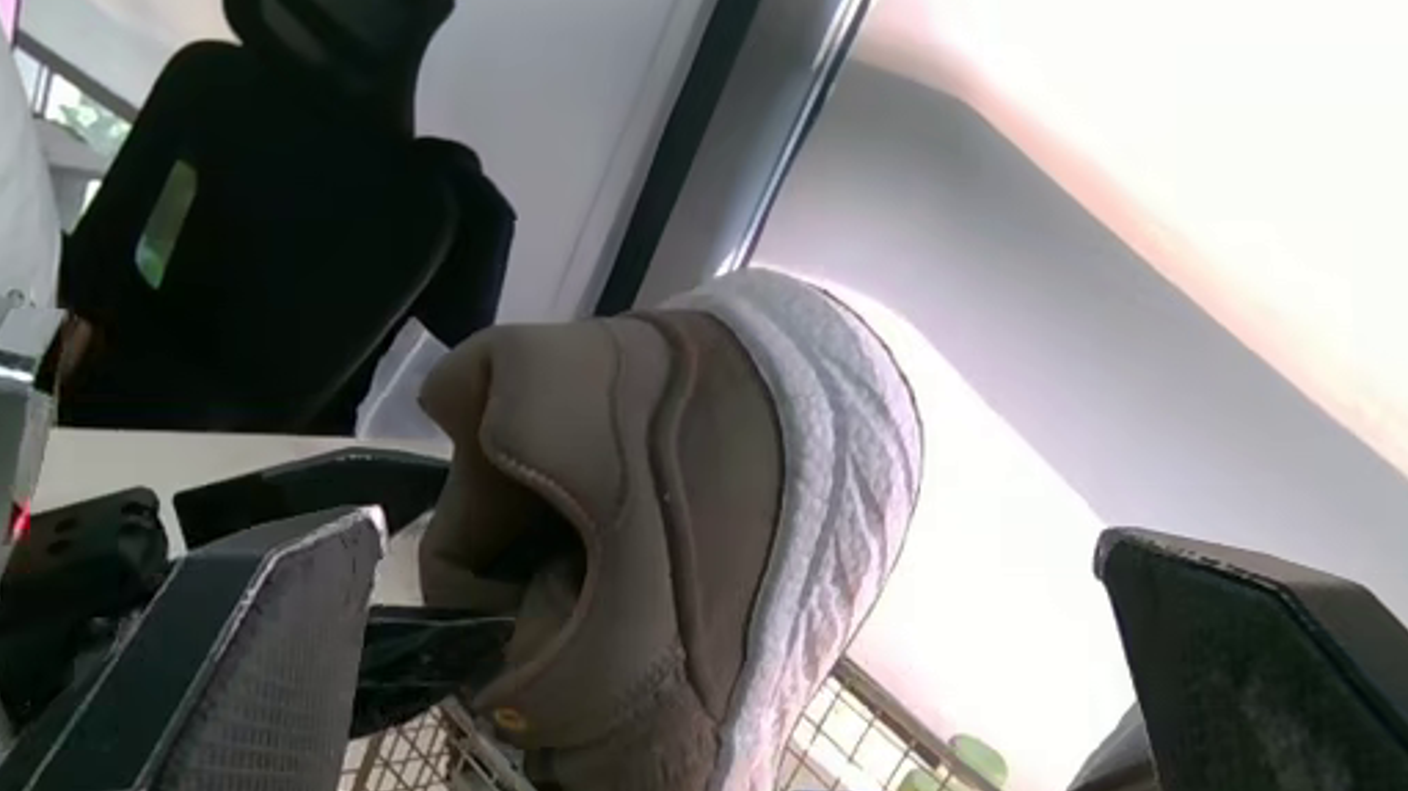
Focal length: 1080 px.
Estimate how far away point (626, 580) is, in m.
0.24
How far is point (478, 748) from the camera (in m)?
0.29
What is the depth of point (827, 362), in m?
0.27
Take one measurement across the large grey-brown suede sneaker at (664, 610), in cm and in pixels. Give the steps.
Physical span ≈ 11.4 cm
Edge pixels: (427, 531), (829, 666)
Span in the image = √((829 − 427)² + (666 − 531)²) = 424 px
